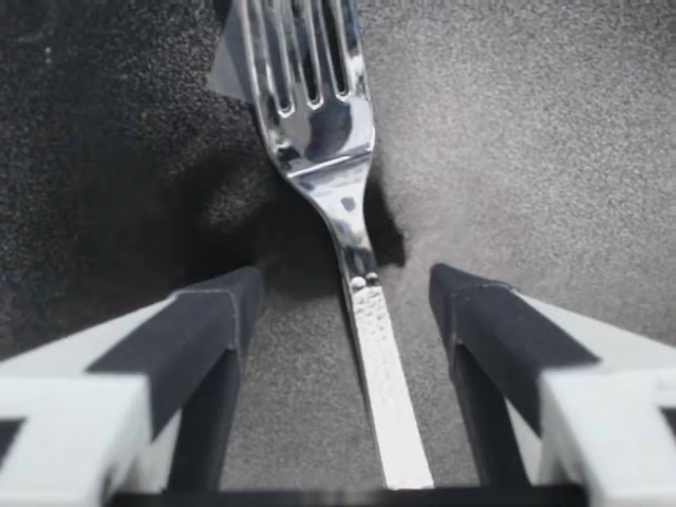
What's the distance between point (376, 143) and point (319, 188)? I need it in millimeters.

16 mm

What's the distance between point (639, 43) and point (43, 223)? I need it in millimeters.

139 mm

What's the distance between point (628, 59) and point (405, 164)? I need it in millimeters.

59 mm

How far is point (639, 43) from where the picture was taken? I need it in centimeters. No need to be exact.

16 cm

